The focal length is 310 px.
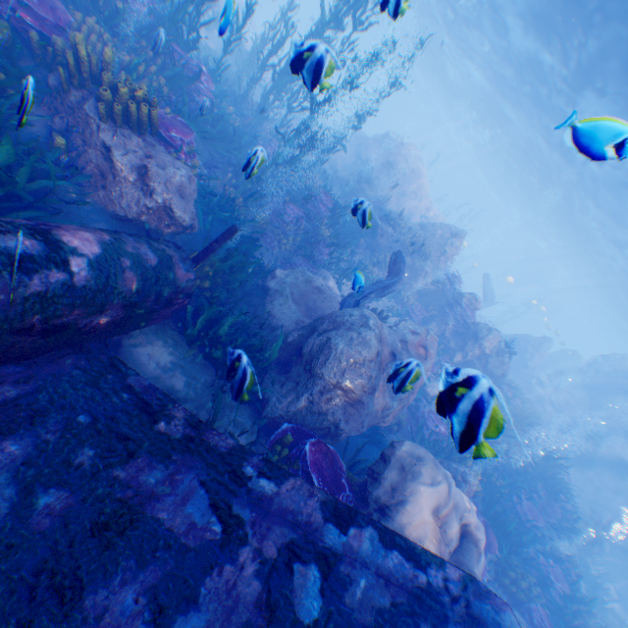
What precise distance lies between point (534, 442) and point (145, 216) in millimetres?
17255

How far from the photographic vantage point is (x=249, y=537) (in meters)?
3.06

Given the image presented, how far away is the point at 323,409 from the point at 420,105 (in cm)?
6989

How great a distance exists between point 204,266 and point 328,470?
4805 mm

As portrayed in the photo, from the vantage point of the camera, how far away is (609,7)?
447 inches

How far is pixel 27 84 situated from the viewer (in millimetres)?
2234

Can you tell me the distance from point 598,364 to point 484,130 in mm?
26524

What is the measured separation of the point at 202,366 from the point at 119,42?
7.98m

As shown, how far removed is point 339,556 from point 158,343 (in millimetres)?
3891

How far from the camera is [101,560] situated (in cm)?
245

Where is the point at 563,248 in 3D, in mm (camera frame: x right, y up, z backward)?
(30570, 7988, -38438)

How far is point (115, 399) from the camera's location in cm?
364

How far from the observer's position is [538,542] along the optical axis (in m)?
11.7

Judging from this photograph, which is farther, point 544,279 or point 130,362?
point 544,279

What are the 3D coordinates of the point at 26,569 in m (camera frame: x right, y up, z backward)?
(-2.05, -1.82, -2.23)

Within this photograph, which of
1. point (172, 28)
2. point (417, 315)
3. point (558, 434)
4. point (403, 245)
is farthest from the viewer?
point (558, 434)

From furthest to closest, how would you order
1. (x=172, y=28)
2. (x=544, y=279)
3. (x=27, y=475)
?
(x=544, y=279) > (x=172, y=28) > (x=27, y=475)

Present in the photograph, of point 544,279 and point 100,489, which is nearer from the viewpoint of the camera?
point 100,489

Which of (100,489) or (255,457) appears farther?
(255,457)

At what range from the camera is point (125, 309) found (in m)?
4.14

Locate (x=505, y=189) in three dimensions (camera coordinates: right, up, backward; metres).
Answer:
(27.11, 17.54, -44.38)

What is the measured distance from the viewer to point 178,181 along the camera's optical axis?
6297mm

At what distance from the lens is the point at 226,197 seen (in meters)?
9.66
